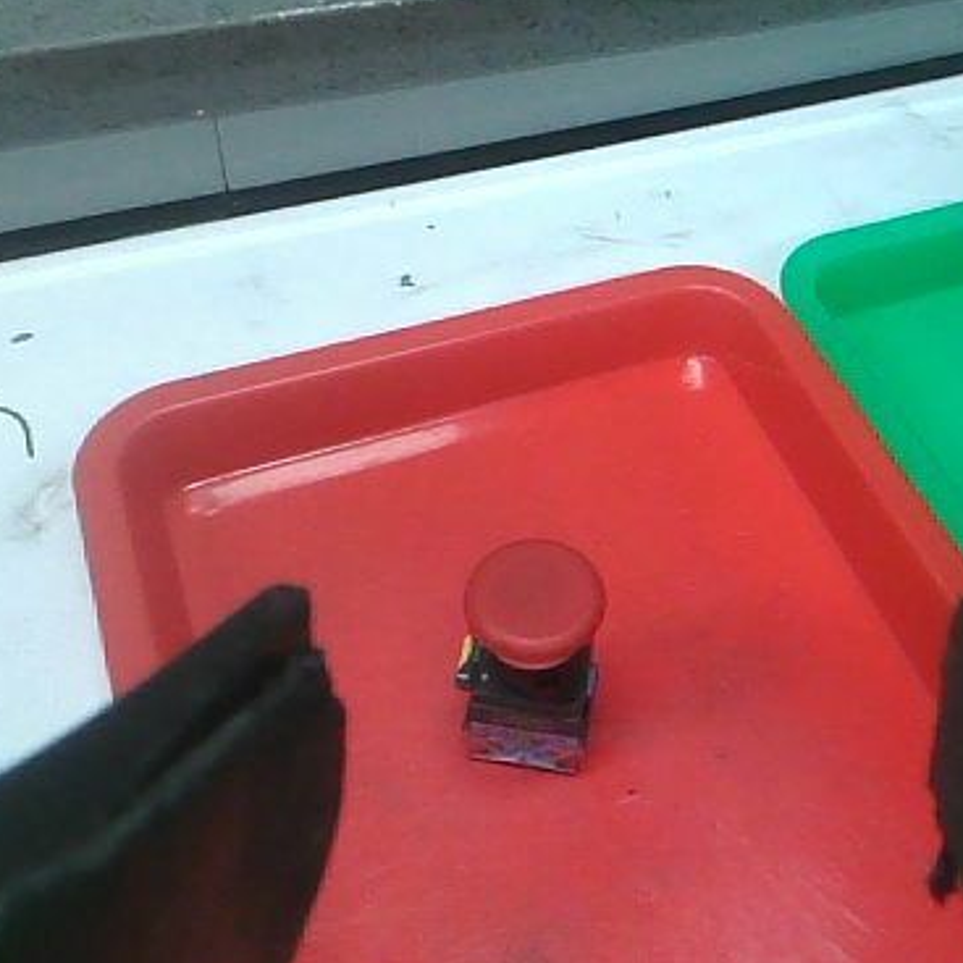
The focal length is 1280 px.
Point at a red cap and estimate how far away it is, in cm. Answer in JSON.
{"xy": [533, 591], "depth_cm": 34.9}
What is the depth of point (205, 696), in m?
0.09
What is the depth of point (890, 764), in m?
0.41
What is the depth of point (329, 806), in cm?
10.8
